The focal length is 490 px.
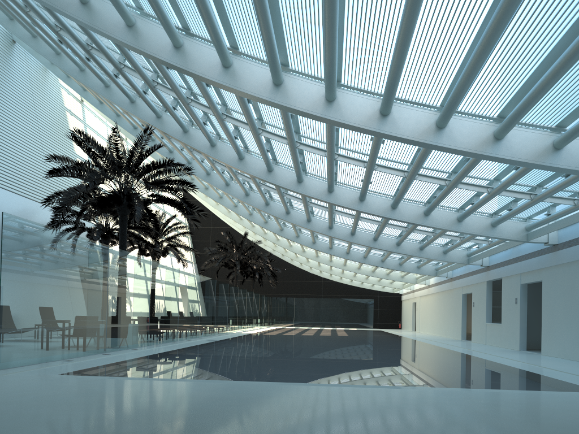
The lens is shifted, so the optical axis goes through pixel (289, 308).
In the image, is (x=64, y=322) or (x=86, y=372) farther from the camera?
(x=64, y=322)

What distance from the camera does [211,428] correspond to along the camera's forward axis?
4390 mm

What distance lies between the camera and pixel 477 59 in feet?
19.9

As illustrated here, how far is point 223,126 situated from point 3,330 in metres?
7.04

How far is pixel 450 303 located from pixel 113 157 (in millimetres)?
19059

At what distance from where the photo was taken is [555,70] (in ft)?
19.5

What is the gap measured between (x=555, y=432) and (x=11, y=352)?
326 inches

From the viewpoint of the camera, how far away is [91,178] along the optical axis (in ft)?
44.8

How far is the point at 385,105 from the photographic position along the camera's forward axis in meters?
7.94

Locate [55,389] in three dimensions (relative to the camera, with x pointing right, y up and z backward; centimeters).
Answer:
(-303, -104, -638)

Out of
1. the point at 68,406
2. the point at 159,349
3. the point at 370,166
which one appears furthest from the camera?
the point at 159,349

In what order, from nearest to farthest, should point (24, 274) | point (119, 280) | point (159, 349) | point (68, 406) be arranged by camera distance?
point (68, 406)
point (24, 274)
point (119, 280)
point (159, 349)

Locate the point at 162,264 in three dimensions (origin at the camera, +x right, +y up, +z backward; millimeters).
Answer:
(-4122, 1446, -16009)

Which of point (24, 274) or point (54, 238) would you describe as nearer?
point (24, 274)

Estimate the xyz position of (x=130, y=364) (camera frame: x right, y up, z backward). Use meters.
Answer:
(-3.21, -1.13, -9.96)

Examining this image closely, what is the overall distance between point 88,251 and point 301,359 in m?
5.50

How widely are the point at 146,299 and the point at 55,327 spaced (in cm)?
492

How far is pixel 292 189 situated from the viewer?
14.6 metres

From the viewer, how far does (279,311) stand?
44366mm

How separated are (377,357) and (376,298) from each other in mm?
32406

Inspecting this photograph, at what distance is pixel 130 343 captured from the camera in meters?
13.6

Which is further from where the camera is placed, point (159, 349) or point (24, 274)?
point (159, 349)

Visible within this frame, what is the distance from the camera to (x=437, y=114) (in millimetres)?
8242
